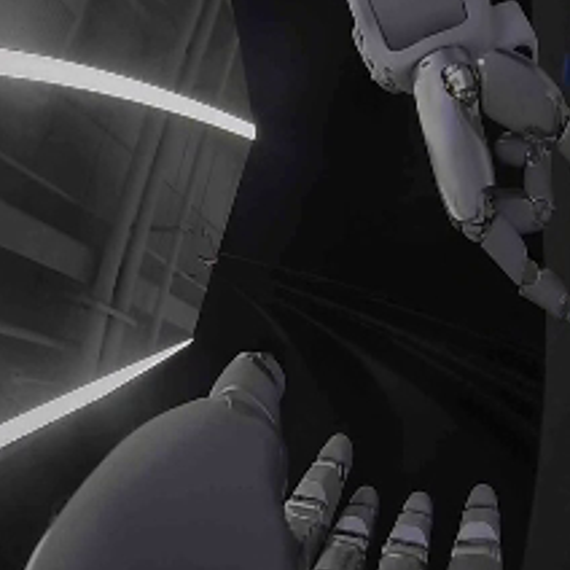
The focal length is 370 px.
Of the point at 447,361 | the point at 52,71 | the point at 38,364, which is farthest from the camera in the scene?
the point at 38,364

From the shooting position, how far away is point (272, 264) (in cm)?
138.3

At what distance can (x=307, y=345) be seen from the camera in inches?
45.18

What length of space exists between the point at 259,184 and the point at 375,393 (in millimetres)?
907

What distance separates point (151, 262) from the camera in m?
2.45

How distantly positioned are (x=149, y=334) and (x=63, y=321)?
606mm

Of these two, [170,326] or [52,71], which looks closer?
[52,71]

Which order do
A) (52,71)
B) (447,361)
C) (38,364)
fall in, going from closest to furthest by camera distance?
(447,361), (52,71), (38,364)

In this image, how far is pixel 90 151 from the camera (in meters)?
2.25

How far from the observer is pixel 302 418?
100.7cm

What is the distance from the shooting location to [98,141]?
2292mm

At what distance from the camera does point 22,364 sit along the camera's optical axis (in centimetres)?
200.5

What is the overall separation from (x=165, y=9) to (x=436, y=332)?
9.363ft

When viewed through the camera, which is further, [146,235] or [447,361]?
[146,235]

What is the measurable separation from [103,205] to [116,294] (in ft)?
1.90

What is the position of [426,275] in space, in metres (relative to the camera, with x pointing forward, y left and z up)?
(1.130, -0.441, 0.034)

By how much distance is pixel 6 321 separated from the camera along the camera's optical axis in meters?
1.83

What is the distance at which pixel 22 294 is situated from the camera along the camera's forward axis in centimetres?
193.6

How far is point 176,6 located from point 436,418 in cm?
304.2

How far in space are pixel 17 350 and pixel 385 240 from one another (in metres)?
2.23

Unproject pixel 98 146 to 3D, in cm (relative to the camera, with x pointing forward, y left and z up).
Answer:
(230.1, 124.4, 81.0)

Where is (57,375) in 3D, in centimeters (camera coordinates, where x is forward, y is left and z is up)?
(221.2, 157.3, -45.9)
